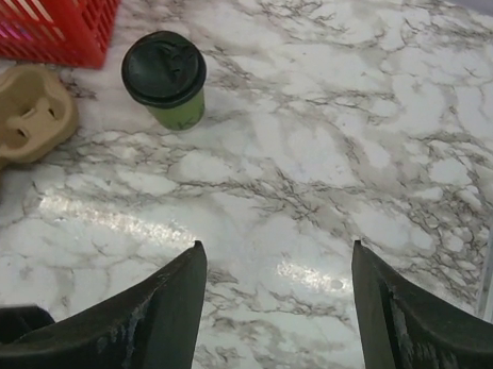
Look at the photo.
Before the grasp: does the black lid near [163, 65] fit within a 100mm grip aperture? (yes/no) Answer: yes
